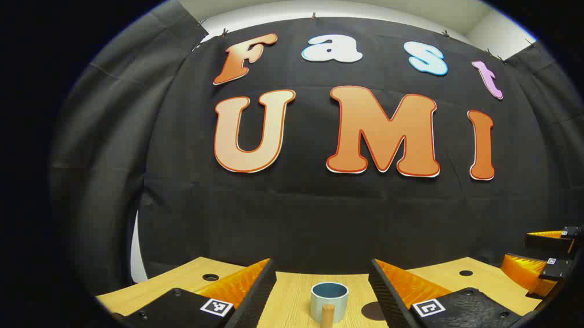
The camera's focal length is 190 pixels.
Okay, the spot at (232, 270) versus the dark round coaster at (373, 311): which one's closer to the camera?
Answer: the dark round coaster at (373, 311)
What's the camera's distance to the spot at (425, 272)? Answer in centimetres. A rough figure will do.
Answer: roughly 39 centimetres
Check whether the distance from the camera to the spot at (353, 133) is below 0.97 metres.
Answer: yes
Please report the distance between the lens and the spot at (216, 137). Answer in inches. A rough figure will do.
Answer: roughly 25 inches
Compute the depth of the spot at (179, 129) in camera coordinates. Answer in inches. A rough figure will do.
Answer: roughly 24 inches
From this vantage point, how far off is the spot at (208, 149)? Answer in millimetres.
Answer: roughly 631 millimetres
